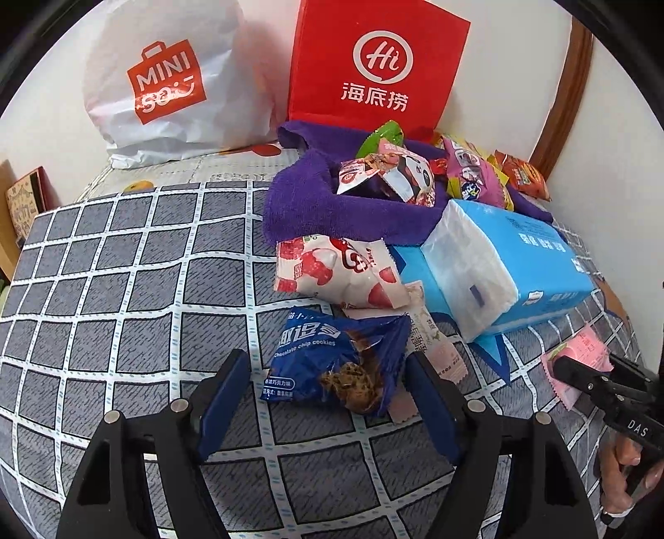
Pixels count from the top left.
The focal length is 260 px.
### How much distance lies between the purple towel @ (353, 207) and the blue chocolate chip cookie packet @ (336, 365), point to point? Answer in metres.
Around 0.100 metres

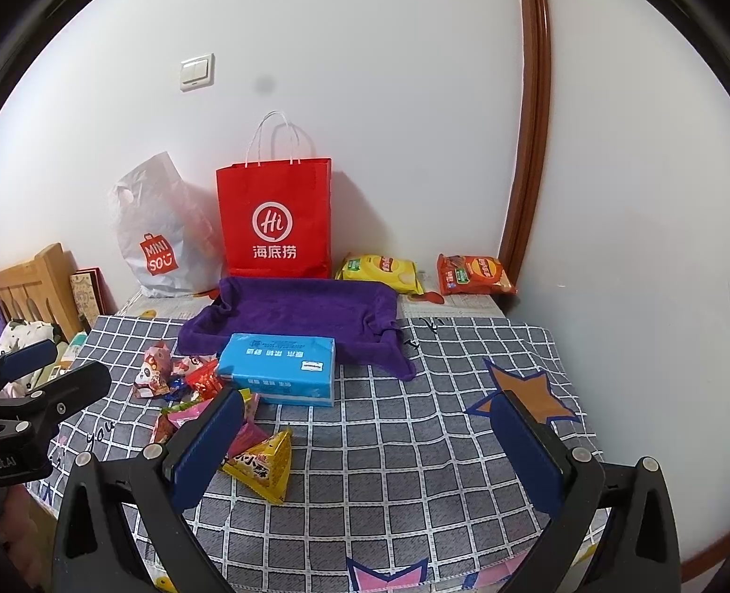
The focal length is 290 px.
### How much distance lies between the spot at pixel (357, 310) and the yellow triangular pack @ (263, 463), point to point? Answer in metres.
Around 0.357 metres

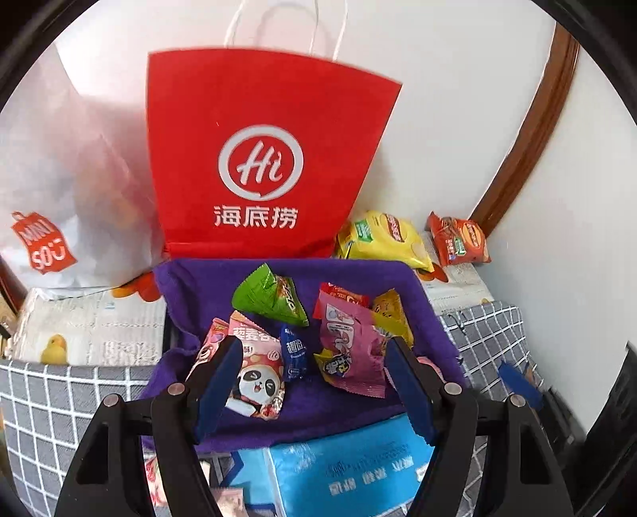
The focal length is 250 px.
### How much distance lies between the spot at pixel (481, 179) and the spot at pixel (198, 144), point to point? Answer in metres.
Around 0.598 metres

